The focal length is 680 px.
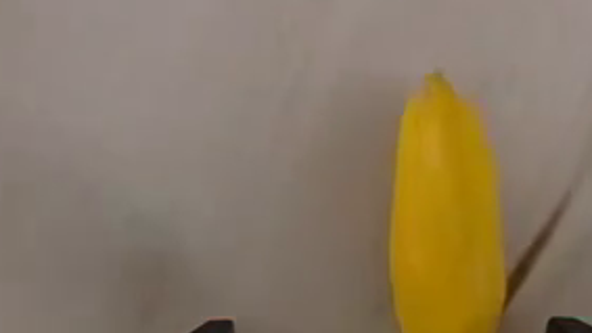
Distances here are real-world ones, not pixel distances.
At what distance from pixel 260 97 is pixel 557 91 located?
4.8 centimetres

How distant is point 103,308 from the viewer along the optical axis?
4.40 inches

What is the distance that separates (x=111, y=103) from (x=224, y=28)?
22 millimetres

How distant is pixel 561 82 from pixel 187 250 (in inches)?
2.64

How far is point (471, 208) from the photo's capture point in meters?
0.10

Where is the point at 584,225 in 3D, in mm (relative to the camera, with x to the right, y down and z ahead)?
(48, 10, 111)

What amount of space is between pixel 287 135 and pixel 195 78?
1.7 cm

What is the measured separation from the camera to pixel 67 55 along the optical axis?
0.367 feet

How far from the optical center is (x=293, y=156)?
112 mm

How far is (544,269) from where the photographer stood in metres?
0.11

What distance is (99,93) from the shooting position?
0.367 feet

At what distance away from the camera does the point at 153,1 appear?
11.2cm

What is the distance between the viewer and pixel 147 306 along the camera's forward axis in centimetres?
11.2

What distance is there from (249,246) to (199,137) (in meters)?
0.02

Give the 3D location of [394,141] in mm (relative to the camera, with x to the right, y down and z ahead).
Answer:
(16, -4, 111)

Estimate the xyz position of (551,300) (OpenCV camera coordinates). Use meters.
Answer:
(0.043, 0.022, 0.111)

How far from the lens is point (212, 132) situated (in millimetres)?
112
